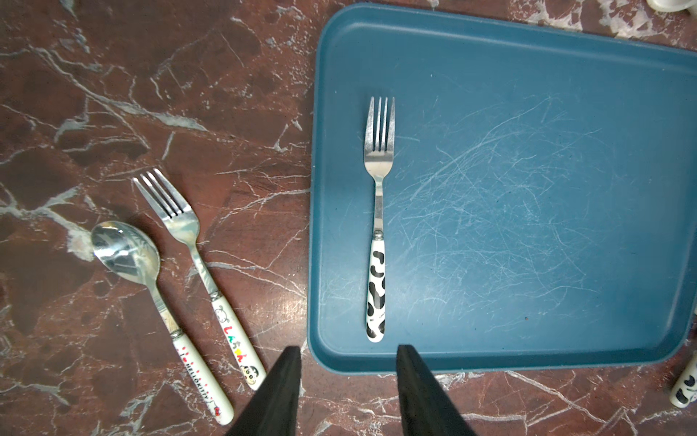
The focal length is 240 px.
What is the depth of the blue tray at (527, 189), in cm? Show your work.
Physical span ~ 27.7 cm
Edge pixels: (500, 370), (507, 22)
Apparent span = sqrt((507 - 500)**2 + (370 - 22)**2) = 348 px
Depth = focal length * physical span / apparent span = 240 * 27.7 / 348 = 19.1 cm
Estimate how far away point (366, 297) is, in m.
0.208
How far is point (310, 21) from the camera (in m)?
0.181
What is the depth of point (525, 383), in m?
0.248
